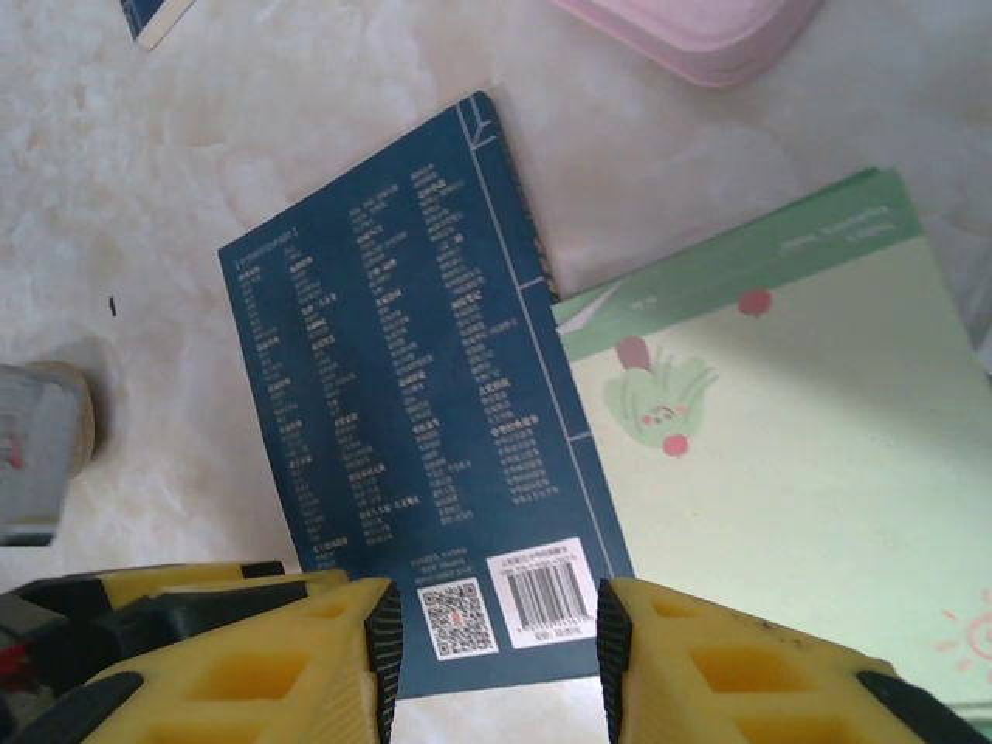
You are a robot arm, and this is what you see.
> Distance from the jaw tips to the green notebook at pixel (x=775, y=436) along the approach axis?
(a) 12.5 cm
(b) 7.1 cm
b
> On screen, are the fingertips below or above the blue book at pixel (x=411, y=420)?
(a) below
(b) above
a
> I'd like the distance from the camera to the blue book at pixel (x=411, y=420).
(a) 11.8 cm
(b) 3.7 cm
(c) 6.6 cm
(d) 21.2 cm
d
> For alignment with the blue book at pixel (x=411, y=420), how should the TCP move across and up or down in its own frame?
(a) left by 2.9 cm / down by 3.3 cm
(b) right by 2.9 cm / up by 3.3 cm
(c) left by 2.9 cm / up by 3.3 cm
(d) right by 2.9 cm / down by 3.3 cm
a
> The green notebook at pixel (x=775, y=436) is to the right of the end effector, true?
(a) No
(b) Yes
b
